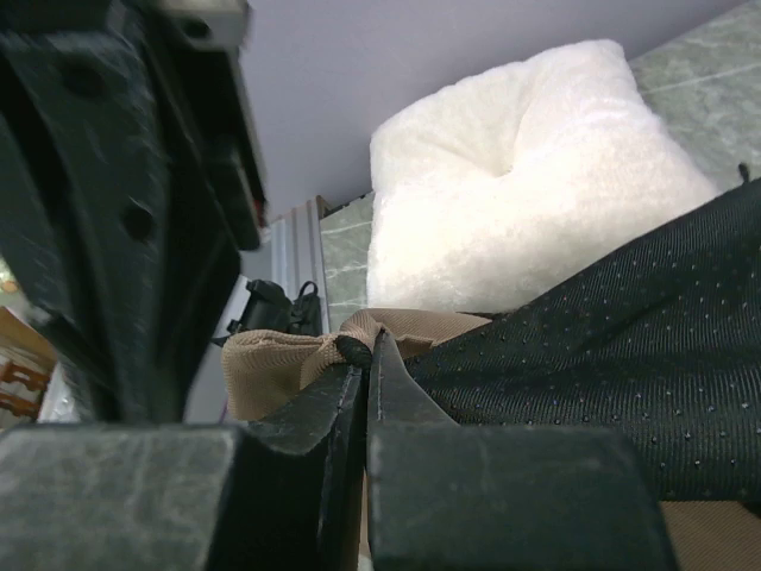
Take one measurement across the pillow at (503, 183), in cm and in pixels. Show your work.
Actual size ≈ 32.5 cm
Edge pixels: (368, 260), (645, 104)
Apparent size = √((645 − 368)² + (260 − 104)²) = 318 px
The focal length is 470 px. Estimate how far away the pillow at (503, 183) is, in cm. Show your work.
Depth = focal length × actual size / apparent size = 470 × 32.5 / 318 = 48.0 cm
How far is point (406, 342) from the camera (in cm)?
16.9
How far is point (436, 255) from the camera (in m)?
0.46
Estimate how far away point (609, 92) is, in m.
0.49
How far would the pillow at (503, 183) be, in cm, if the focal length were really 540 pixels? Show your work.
Depth = focal length × actual size / apparent size = 540 × 32.5 / 318 = 55.2 cm
